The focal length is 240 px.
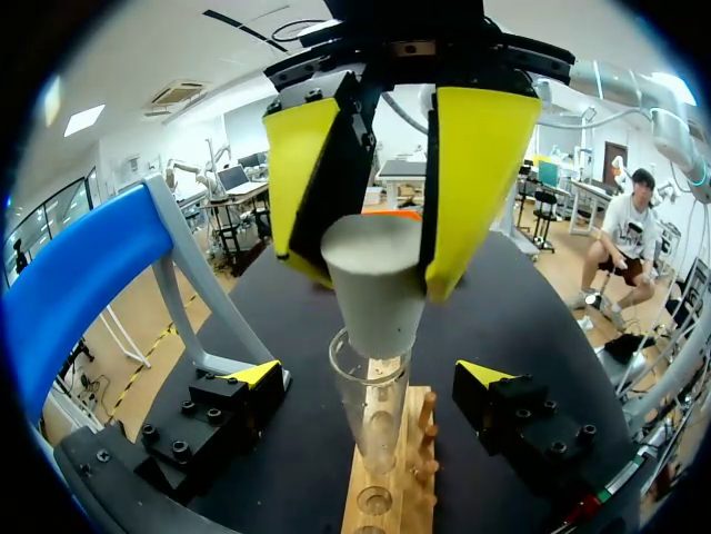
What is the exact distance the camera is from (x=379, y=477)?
15.4 cm

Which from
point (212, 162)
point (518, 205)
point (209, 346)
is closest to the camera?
point (209, 346)

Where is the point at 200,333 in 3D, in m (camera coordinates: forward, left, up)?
(0.342, 0.301, -0.099)

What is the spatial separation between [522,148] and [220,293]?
24.1 cm

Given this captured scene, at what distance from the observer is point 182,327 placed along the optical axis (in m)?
0.23

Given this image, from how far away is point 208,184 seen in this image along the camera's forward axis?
2022mm

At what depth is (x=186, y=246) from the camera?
0.525 ft

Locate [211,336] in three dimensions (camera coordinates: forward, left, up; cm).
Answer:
(33.7, 26.9, -10.1)

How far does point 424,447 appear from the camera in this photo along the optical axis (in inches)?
6.53

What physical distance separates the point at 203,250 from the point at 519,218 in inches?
164.40

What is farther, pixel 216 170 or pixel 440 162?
pixel 216 170

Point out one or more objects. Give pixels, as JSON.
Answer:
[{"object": "glass tube", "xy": [372, 417]}, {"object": "grey stopper", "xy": [378, 294]}]

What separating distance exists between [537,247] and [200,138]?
6.87m

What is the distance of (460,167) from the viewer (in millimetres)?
60

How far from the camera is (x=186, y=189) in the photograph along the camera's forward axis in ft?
11.97

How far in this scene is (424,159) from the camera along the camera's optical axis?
2358 mm

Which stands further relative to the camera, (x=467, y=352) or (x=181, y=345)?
(x=181, y=345)

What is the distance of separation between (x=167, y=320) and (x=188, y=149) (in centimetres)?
451.3
